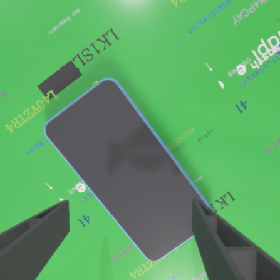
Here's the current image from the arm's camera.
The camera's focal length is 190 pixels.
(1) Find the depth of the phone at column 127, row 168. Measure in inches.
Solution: Approximately 5.8 inches.
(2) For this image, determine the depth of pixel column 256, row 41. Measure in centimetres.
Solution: Pixel column 256, row 41 sits about 13.3 centimetres away.
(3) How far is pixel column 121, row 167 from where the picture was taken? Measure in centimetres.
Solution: 14.6 centimetres, roughly.
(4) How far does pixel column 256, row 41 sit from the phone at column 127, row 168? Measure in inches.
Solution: approx 5.5 inches
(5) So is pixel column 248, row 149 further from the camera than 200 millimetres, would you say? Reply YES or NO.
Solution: NO
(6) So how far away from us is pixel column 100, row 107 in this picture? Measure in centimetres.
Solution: The depth is 14.2 centimetres.
